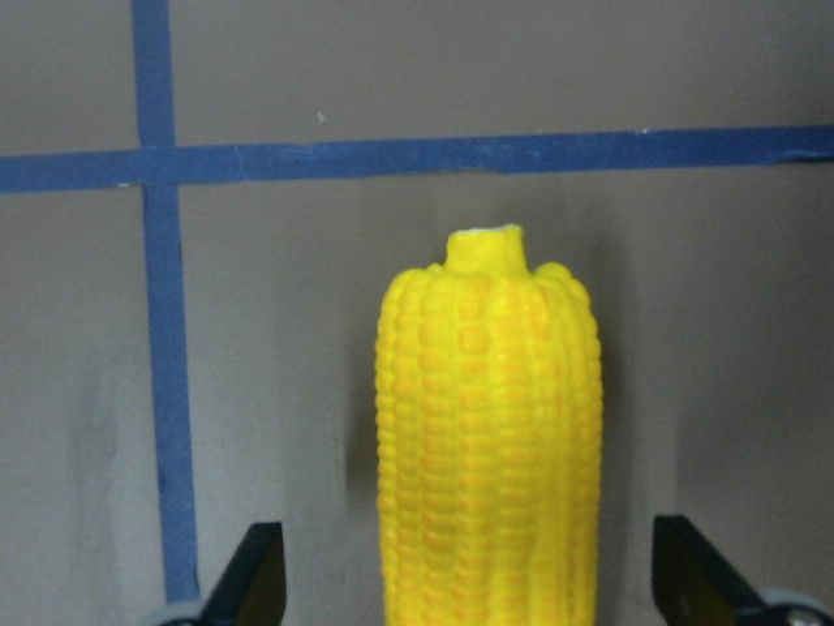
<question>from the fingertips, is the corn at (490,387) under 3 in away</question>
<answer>yes</answer>
